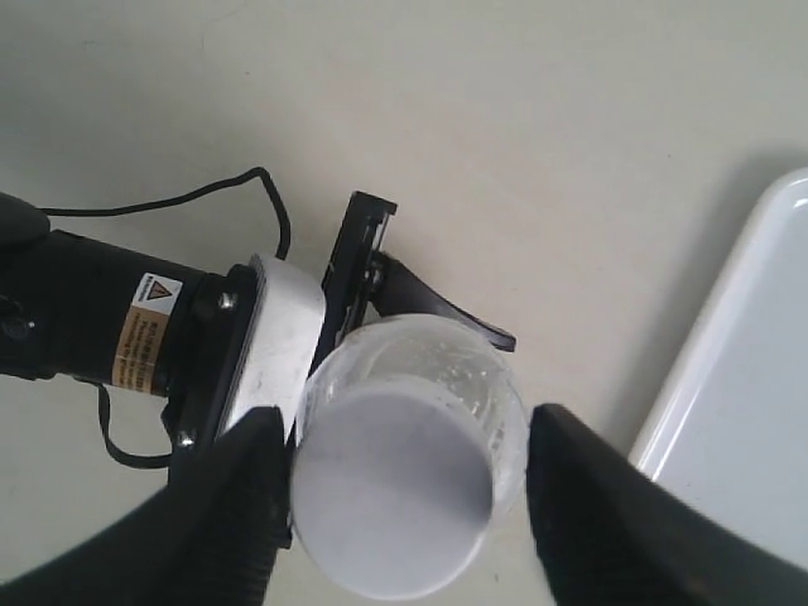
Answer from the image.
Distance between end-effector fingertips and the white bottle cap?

approx 0.4 inches

